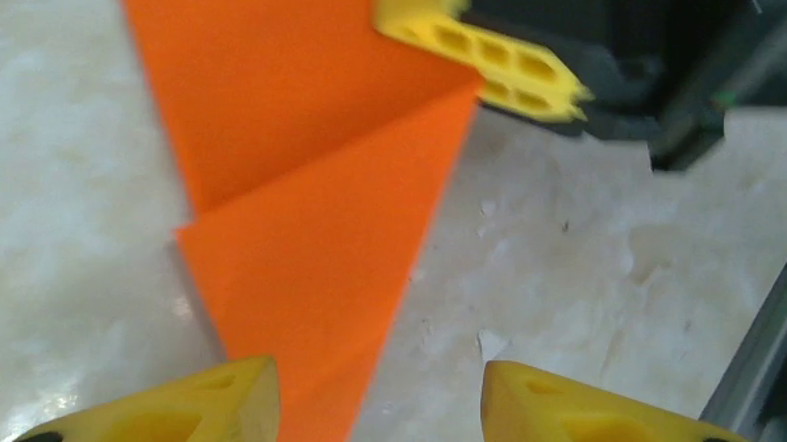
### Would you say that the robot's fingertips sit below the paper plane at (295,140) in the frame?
Yes.

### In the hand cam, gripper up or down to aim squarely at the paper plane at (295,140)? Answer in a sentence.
As shown by the wrist cam, the gripper reaches the paper plane at (295,140) in aim by moving up.

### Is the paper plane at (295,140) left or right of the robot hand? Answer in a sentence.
With the gripper as reference, the paper plane at (295,140) sits to the left.

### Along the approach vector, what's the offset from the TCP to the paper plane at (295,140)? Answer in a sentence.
The paper plane at (295,140) lies ahead of the gripper tips, along the gripper axis, by 2.8 inches.

